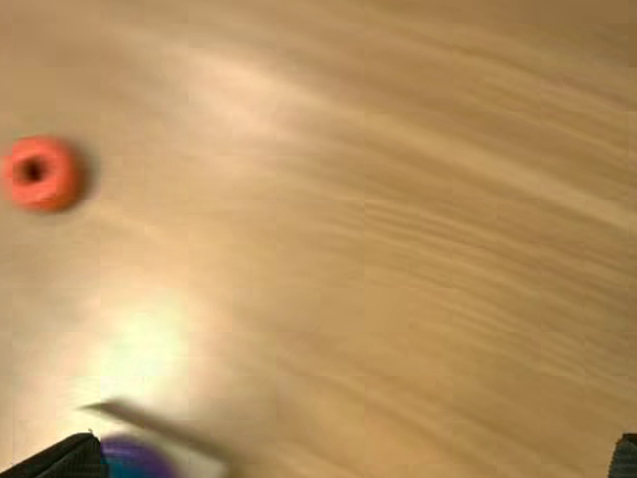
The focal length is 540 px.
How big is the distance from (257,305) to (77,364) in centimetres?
11.1

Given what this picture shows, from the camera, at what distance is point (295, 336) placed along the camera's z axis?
310mm

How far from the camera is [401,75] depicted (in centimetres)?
33.0

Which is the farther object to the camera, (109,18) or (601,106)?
(109,18)

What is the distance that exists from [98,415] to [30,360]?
0.061 meters

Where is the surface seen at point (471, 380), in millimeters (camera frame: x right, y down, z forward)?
(87, 81, 296)

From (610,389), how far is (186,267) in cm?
25.6

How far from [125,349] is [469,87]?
258mm

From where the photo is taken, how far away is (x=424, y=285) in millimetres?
308

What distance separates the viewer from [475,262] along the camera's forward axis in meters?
0.307

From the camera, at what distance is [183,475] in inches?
11.09

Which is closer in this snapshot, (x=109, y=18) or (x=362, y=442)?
(x=362, y=442)

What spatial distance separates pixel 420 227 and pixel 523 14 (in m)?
0.150

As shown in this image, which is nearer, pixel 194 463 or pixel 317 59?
pixel 194 463

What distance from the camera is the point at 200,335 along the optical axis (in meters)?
0.315

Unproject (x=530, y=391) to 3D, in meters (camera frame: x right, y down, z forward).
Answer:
(0.121, 0.087, 0.292)

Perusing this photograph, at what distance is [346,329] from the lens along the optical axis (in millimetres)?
308

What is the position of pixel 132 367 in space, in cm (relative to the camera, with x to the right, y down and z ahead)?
(-10.8, 7.5, 31.5)

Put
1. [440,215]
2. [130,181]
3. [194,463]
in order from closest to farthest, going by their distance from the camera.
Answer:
[194,463]
[440,215]
[130,181]

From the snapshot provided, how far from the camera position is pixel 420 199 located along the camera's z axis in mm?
316

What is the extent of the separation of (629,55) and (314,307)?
24.7 centimetres

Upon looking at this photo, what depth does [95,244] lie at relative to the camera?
329mm

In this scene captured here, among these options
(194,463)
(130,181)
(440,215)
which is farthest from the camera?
(130,181)
